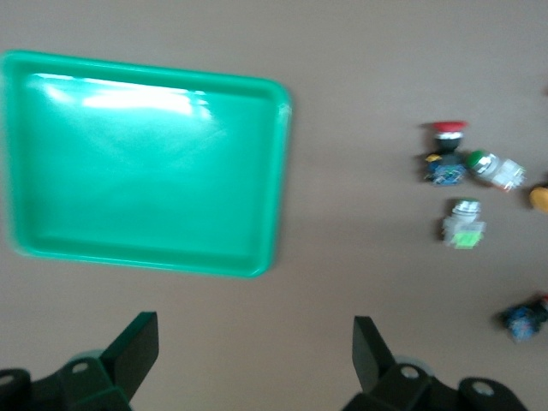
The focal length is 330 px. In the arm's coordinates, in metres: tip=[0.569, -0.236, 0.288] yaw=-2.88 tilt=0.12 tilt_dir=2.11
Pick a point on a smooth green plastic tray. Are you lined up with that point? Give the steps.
Smooth green plastic tray: at (143, 166)
Where the gripper would land: (262, 215)
Error right in the image: about -0.152 m
Error up in the image: about 0.065 m
Image right, in the arm's axes = (cos(yaw), sin(yaw)) = (cos(-2.88), sin(-2.88)) = (-0.966, -0.259)
Image up, in the arm's axes = (-sin(yaw), cos(yaw)) = (0.259, -0.966)
Move = error right * image right + error up * image up = -0.152 * (-0.966, -0.259) + 0.065 * (0.259, -0.966) = (0.164, -0.023) m
Target = tip + move = (0.569, -0.236) + (0.164, -0.023) = (0.733, -0.259) m
Length of the move = sqrt(0.164^2 + (-0.023)^2) = 0.166 m
Lined up (within 0.02 m)? 0.166 >= 0.02, so no
